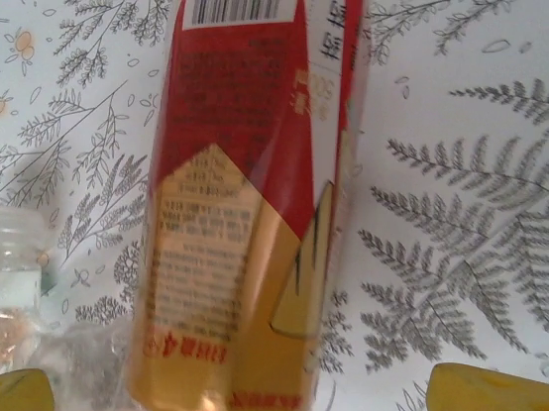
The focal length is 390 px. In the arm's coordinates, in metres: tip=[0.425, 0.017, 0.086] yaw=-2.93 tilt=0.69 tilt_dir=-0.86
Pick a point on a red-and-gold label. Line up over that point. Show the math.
Red-and-gold label: at (242, 218)
Where the gripper would land: (254, 375)
Error right in the picture: about 0.000 m
Error up in the picture: about 0.042 m
Picture right, in the arm's axes = (cos(yaw), sin(yaw)) = (cos(-2.93), sin(-2.93)) = (-0.978, -0.210)
Picture up, in the arm's axes = (-sin(yaw), cos(yaw)) = (0.210, -0.978)
Move = error right * picture right + error up * picture up = 0.000 * (-0.978, -0.210) + 0.042 * (0.210, -0.978) = (0.009, -0.041) m
Goal = tip + move = (0.425, 0.017) + (0.009, -0.041) = (0.434, -0.024) m
Distance to move = sqrt(0.009^2 + (-0.041)^2) = 0.042 m
Lined up before the move (within 0.02 m)? 0.042 >= 0.02, so no
